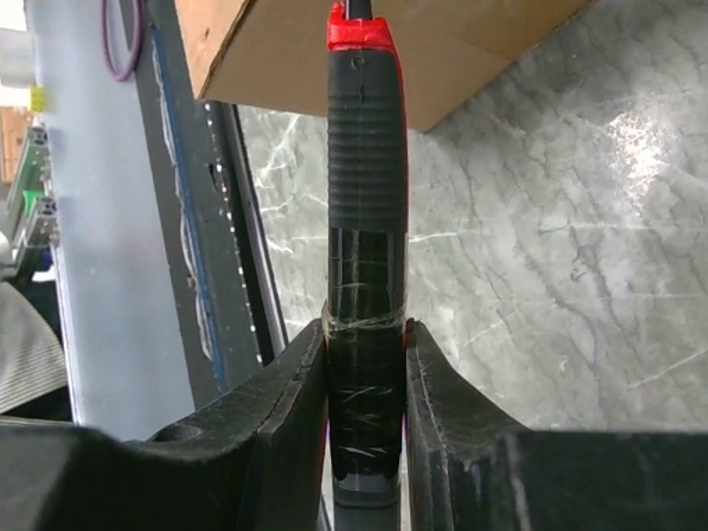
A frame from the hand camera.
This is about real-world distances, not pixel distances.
the spot at <41, 22> ↔ the spot at <594, 21> distance:
95.0 cm
the spot at <93, 250> ↔ the spot at <559, 478> distance:
71.3 cm
the spot at <476, 435> ↔ the spot at <643, 417> distance:
12.6 cm
the spot at <476, 435> depth:
7.5 cm
farther from lens, the spot at <594, 21> or the spot at <559, 478>:
the spot at <594, 21>
farther from camera (the spot at <93, 250> vs the spot at <41, 22>):
the spot at <41, 22>
nearest to cam (the spot at <248, 466>|the spot at <643, 417>):
the spot at <248, 466>
